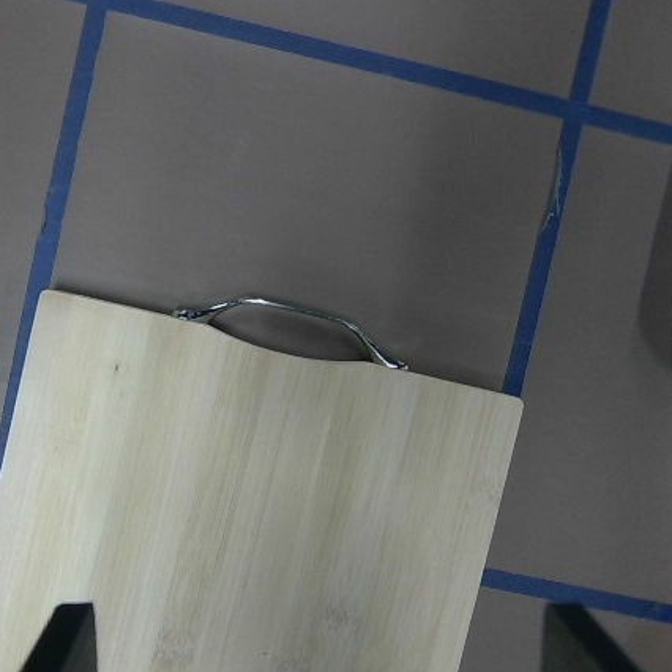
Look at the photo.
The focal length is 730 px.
1. How far does the bamboo cutting board seen at <253, 533> sit to either side of the jaws?
1.6 centimeters left
2. How far ahead, along the approach direction, is the bamboo cutting board seen at <253, 533> from the gripper fingers?
A. 19.4 centimeters
B. 9.2 centimeters
A.
